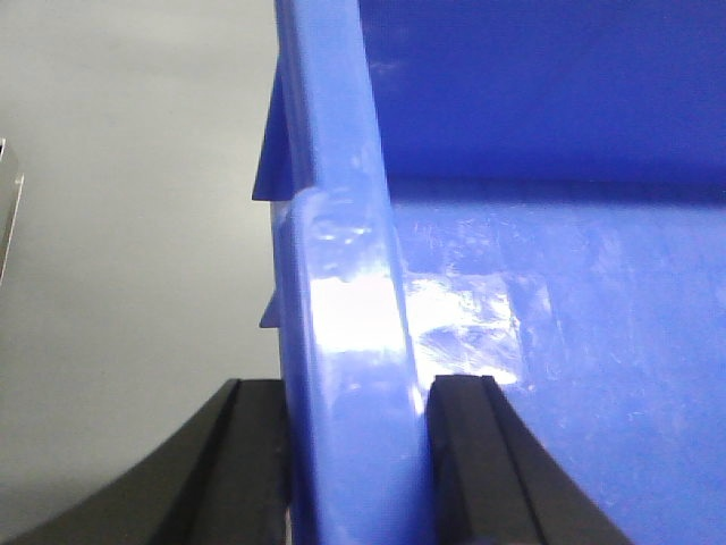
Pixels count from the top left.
the depth at point [479, 161]? Give it in meters.

Approximately 0.306 metres.

Is point [380, 508] farther from the camera than point [623, 513], or is it the other way around?

Point [623, 513].

Which one's further back, point [690, 260] or point [415, 145]?

Point [690, 260].

What's the camera's distance to point [716, 269]? Give it in meters.

Approximately 0.358 metres.

Report the depth value at point [545, 285]. Give it in meters.

Approximately 0.313 metres.

How far apart, point to point, are point [380, 508] and point [623, 513]? Give it in meters.

Approximately 0.269 metres.

Measure how far point [415, 145] and point [479, 161] are from each other. Give it in meters.

Approximately 0.048 metres.

